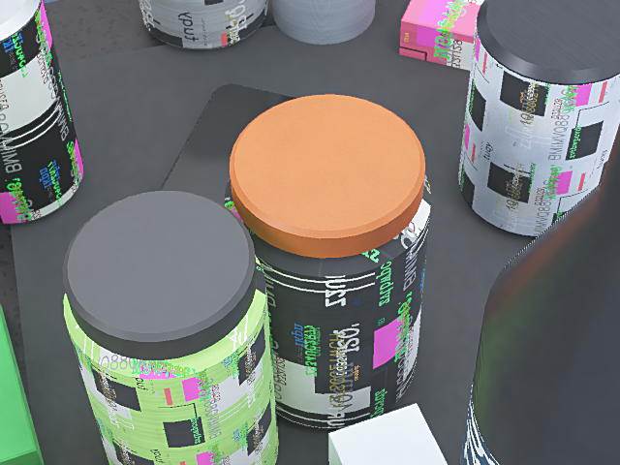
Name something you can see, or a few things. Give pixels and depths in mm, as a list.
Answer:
- jar [335,251]: 421 mm

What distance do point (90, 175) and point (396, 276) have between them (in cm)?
23.0

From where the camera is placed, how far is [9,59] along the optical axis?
20.27 inches

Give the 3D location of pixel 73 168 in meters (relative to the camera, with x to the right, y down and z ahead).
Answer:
(-0.118, -0.032, 0.592)

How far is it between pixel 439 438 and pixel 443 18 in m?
0.247

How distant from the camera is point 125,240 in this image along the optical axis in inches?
16.17

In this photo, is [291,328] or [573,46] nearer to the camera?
[291,328]

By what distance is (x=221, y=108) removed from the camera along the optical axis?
633 mm

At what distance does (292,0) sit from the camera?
65.9 centimetres

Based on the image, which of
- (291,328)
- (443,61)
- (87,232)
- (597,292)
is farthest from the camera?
(443,61)

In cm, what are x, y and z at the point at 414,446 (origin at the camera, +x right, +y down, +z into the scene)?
(4.1, 8.4, 46.7)

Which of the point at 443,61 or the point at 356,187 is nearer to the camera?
the point at 356,187

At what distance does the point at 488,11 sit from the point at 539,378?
0.261 metres

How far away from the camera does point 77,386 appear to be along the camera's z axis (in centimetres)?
53.3

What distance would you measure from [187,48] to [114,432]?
0.954 feet

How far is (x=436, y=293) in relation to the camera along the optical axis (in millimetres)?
562

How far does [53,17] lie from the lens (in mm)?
696

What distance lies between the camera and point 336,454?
469 millimetres
